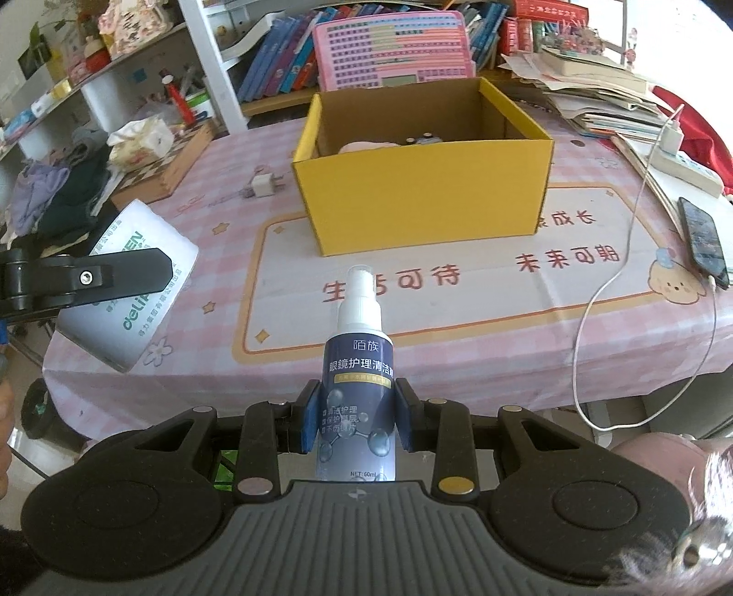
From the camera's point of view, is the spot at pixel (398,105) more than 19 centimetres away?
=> Yes
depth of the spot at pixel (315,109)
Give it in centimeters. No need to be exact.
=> The depth is 37 centimetres.
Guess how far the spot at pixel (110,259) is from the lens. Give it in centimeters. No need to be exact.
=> Depth: 10 centimetres.
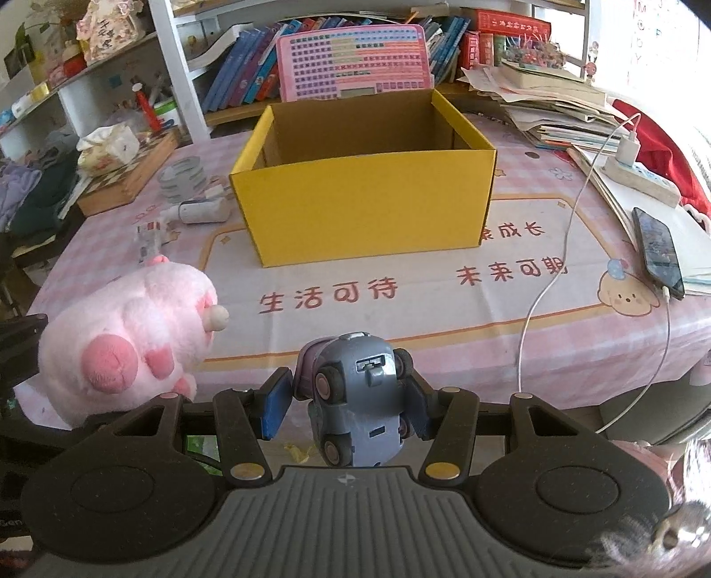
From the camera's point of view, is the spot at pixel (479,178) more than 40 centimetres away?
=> No
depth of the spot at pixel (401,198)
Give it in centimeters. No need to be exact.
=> The depth is 29 centimetres.
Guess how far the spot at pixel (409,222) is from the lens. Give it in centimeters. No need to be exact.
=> Depth: 31 centimetres.
